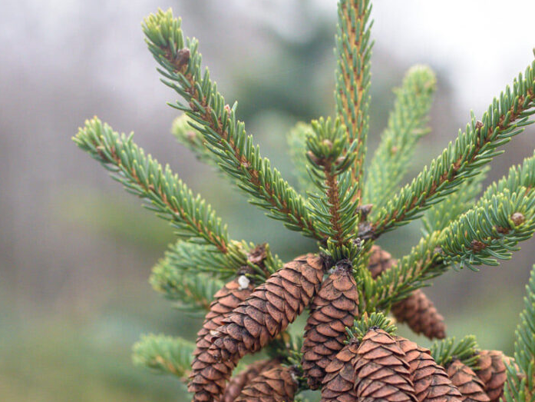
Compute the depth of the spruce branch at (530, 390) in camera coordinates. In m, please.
0.286 metres
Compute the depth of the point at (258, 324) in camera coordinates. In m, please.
0.294 metres
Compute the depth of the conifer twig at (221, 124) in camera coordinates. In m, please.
0.299 metres
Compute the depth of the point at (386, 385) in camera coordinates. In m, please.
0.275 metres
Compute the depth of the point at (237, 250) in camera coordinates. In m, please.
0.335 metres
